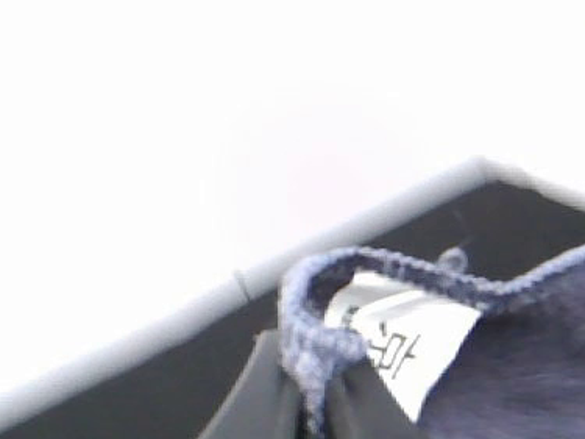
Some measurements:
<question>Which is the more faraway one, the point at (105, 205) or the point at (442, 135)?</question>
<answer>Given the point at (105, 205) and the point at (442, 135), the farther one from the lens is the point at (442, 135).</answer>
<question>Which is the more faraway one, the point at (521, 63) or the point at (264, 155)?</question>
<answer>Given the point at (521, 63) and the point at (264, 155), the farther one from the lens is the point at (521, 63).</answer>
<question>Which is the more faraway one, the point at (582, 125) or the point at (55, 169)?</question>
<answer>Given the point at (582, 125) and the point at (55, 169), the farther one from the lens is the point at (582, 125).</answer>
<question>In this picture, how far from the camera is the point at (11, 274)?</question>
<answer>The distance between the camera and the point at (11, 274) comes out to 0.814 m.</answer>
